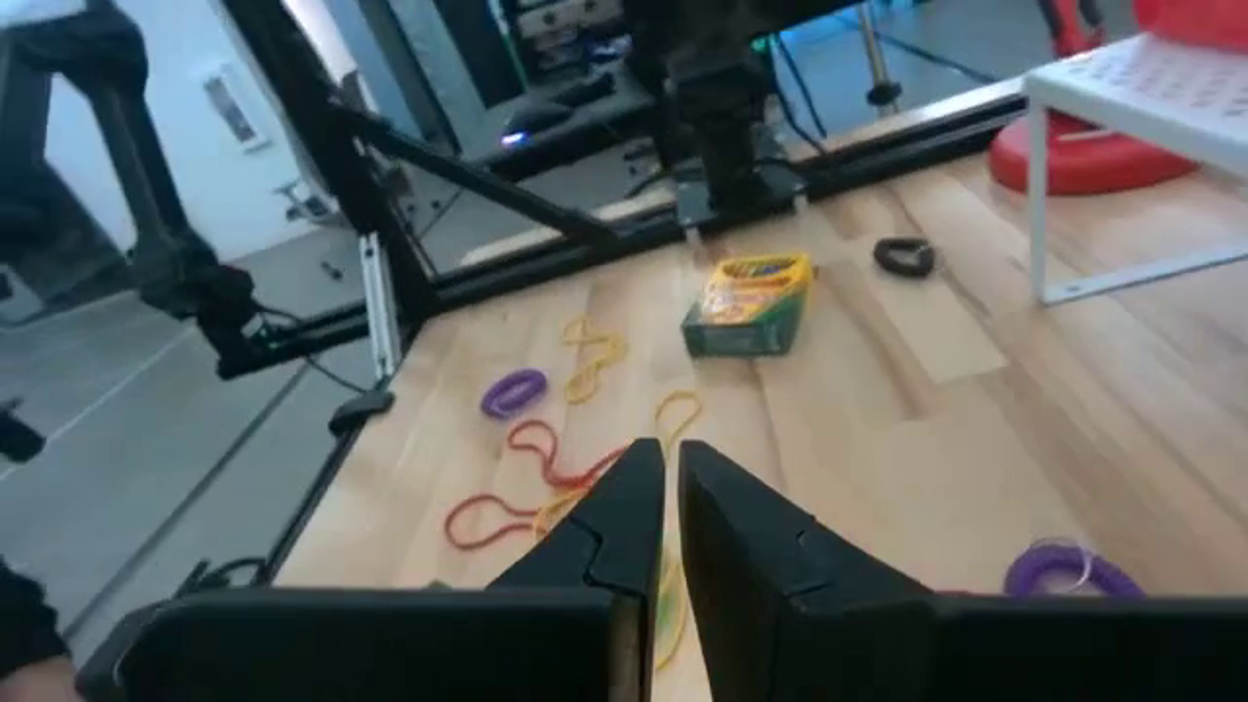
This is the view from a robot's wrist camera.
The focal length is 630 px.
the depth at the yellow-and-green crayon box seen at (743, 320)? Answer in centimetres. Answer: 43 centimetres.
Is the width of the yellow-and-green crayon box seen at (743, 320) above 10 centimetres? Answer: No.
